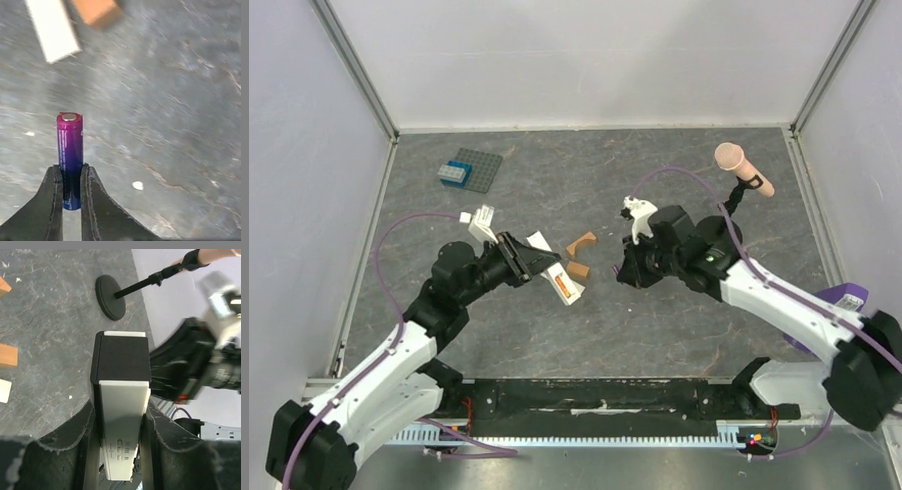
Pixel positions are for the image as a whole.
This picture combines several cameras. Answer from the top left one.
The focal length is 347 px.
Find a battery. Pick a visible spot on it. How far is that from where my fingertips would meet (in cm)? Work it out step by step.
Where the fingertips would meet: at (73, 172), depth ~ 14.9 cm
Battery: at (69, 151), depth ~ 13.6 cm
Ahead = object depth - fingertip depth = 13.6 - 14.9 = -1.3 cm
Right of the fingertips ~ -0.2 cm
Down from the fingertips ~ -1.0 cm
Straight-line distance = sqrt(ahead**2 + right**2 + down**2) = sqrt((-1.3)**2 + (-0.2)**2 + (-1.0)**2) = 1.7 cm
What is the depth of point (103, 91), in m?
0.268
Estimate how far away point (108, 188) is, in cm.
27.5
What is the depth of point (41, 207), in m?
0.095
